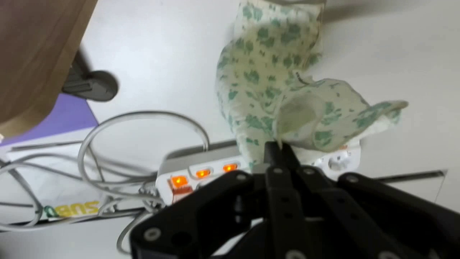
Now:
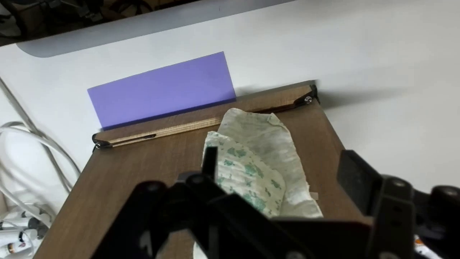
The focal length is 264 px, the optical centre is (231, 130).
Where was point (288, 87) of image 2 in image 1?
out of view
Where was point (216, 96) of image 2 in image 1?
out of view
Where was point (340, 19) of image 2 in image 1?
out of view
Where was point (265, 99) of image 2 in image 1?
out of view
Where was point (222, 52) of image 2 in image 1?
out of view
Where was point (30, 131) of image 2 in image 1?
out of view
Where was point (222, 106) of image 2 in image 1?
out of view
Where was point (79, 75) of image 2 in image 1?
out of view
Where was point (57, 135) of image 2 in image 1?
out of view
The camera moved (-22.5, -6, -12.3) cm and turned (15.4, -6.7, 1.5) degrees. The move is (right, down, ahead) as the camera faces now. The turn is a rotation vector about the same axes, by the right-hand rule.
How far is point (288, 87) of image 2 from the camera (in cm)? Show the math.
Same point in image 1: out of view, so can't triangulate
Depth by eye ≈ 46.7 cm
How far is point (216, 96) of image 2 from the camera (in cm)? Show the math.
Same point in image 1: out of view, so can't triangulate
Depth by eye ≈ 47.8 cm
